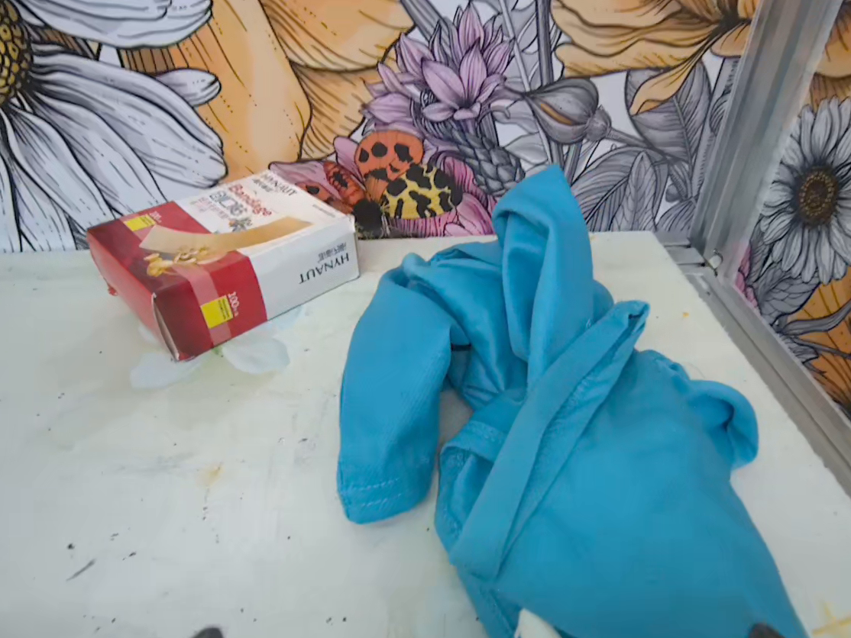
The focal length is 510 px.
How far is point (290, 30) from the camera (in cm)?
35.1
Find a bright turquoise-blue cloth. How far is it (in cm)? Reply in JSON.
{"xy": [598, 497], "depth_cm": 18.3}
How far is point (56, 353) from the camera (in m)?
0.308
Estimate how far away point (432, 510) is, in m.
0.242
